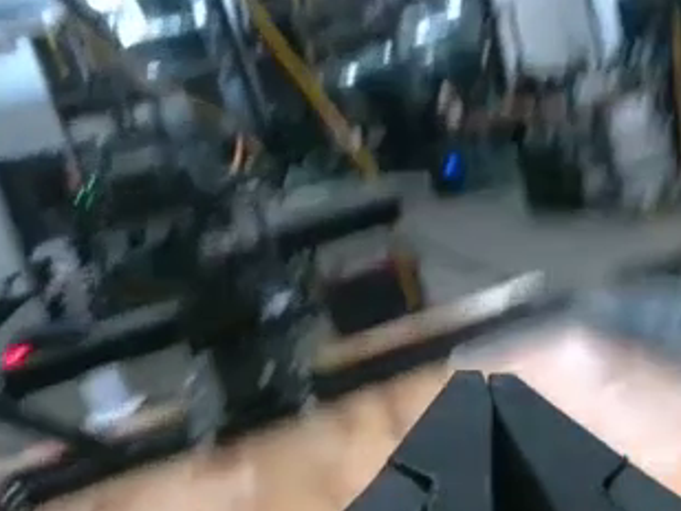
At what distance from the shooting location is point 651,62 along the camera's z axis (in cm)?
441.1

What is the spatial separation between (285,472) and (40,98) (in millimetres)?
5243

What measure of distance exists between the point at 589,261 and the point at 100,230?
355.3 cm

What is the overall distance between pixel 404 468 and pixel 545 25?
16.920 ft

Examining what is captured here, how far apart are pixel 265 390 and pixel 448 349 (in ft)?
0.655

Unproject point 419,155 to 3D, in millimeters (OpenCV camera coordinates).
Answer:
(623, -768, 5482)

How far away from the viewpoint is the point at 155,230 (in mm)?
561

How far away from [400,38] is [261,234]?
5.036m

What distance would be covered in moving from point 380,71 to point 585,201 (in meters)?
1.802

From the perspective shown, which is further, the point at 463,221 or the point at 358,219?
the point at 463,221

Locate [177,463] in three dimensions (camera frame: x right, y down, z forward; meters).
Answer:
(-0.156, 0.203, 0.711)

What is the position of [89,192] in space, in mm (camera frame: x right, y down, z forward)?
(-193, -48, 584)

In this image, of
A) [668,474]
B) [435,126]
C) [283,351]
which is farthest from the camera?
[435,126]

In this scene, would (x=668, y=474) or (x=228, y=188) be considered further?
(x=228, y=188)

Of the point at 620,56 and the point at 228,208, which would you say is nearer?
the point at 228,208

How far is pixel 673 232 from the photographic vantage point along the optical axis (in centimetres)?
382.2

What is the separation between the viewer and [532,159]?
5062mm

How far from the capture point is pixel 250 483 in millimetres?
621

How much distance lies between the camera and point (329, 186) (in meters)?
1.468

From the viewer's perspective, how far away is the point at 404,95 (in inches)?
212.94

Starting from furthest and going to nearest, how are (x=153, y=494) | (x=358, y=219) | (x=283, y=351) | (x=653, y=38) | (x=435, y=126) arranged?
(x=435, y=126) → (x=653, y=38) → (x=358, y=219) → (x=283, y=351) → (x=153, y=494)

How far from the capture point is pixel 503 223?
204.01 inches

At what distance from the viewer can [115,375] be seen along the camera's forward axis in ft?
3.791
